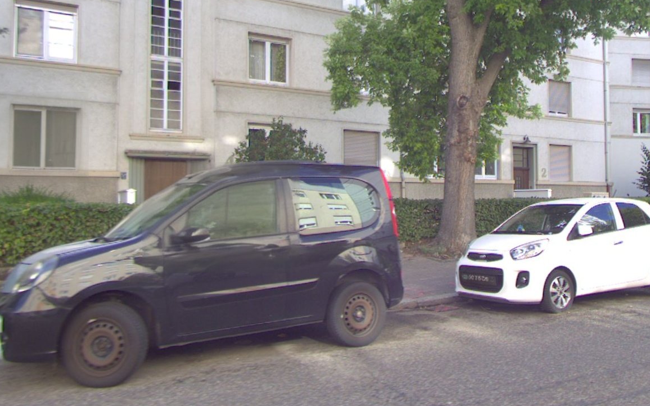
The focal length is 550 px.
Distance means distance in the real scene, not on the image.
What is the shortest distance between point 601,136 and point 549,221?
2147cm

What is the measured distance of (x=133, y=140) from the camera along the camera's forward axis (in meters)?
17.4

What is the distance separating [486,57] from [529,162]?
13052mm

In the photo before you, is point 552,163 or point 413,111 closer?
point 413,111

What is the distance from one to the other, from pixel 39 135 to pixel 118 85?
8.60 ft

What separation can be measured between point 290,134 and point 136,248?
456 inches

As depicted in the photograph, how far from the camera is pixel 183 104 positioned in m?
18.2

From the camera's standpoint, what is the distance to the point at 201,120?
1832cm

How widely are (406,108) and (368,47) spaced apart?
2020 millimetres

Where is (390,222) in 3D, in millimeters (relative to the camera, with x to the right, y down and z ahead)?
(709, 199, 5911)

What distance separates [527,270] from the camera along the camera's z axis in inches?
272

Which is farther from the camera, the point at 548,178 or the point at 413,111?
the point at 548,178

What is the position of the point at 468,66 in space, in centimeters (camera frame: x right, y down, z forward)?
(324, -296, 1218)

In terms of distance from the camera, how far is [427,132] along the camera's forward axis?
46.2 feet

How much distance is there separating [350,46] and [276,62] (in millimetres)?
7780

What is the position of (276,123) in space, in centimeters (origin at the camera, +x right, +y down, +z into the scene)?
(-140, -227, 1637)

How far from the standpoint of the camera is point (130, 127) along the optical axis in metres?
17.3

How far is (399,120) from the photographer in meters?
14.5

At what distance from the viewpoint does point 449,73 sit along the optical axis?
485 inches

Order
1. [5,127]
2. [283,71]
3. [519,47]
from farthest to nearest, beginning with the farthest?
[283,71] → [5,127] → [519,47]

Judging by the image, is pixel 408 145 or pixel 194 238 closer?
pixel 194 238

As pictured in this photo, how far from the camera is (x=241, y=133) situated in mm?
18785

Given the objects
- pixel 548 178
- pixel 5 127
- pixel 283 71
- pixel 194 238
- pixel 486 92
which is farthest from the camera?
pixel 548 178
